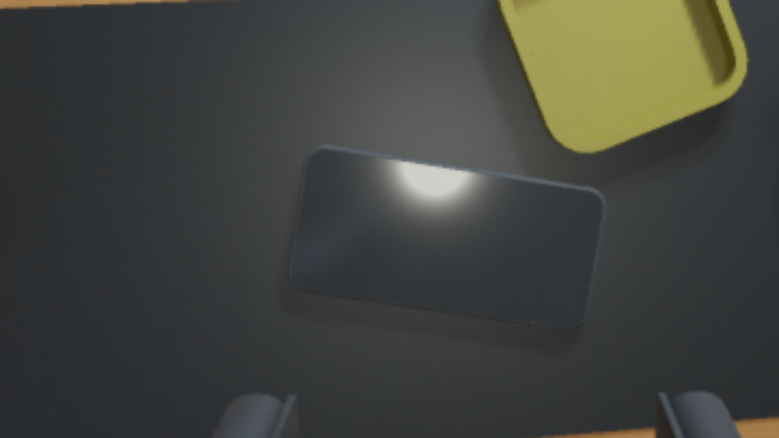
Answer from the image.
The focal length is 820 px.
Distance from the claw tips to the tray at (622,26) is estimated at 304 mm.
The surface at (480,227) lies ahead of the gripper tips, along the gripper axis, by 263 mm.
